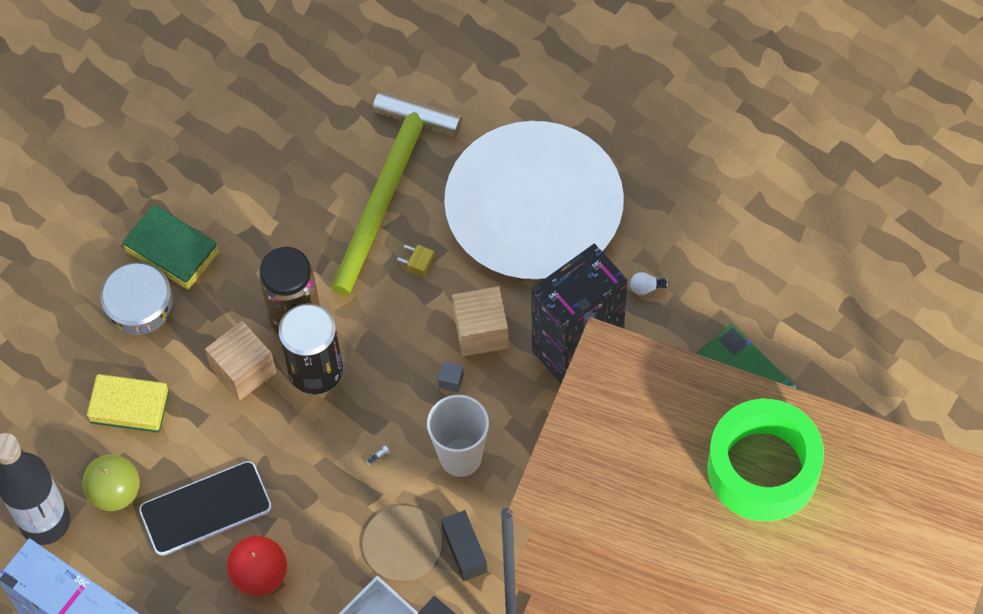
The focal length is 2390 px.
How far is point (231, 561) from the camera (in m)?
2.712
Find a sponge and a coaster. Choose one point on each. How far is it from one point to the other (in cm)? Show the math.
Sponge: pixel (170, 246), depth ≈ 291.7 cm
Coaster: pixel (402, 543), depth ≈ 276.8 cm
Offset across the image ≈ 45.2 cm
Depth offset = 291.7 - 276.8 = 14.9 cm
Total distance = sqrt(offset across the image^2 + depth offset^2) = sqrt(45.2^2 + 14.9^2) = 47.6 cm
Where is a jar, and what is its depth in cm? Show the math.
Position in the image: (286, 282)
Opposite edges: (263, 294), (314, 281)
Span in pixels = sqrt((314 - 263)^2 + (294 - 281)^2) = 53 px
True span ≈ 6.2 cm
Depth = focal length * true span / span in pixels = 2390 * 6.2 / 53 = 279.6 cm
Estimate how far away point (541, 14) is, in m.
3.080
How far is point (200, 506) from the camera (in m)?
2.788
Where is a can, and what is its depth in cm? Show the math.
Position in the image: (137, 298)
Opposite edges: (125, 264), (148, 332)
Span in pixels = sqrt((148 - 125)^2 + (332 - 264)^2) = 72 px
True span ≈ 9.0 cm
Depth = focal length * true span / span in pixels = 2390 * 9.0 / 72 = 298.8 cm
